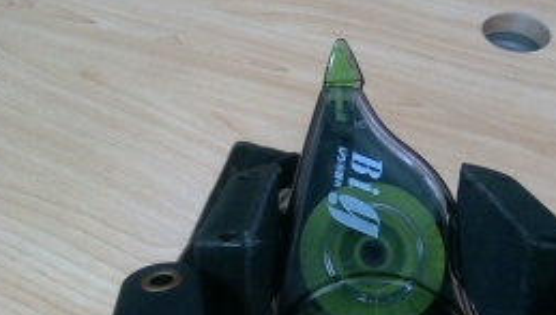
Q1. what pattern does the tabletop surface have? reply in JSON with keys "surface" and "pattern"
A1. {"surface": "tabletop", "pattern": "wood grain"}

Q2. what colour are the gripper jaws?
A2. The gripper jaws are black.

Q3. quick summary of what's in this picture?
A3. A correction tape dispenser sits between the jaws of a gripper above a table with a round hole in it.

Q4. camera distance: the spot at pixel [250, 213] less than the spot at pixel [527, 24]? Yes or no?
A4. yes

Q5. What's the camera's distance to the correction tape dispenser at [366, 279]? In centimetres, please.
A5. roughly 8.0cm

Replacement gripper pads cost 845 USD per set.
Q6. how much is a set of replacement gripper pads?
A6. A set of replacement gripper pads costs 845 USD.

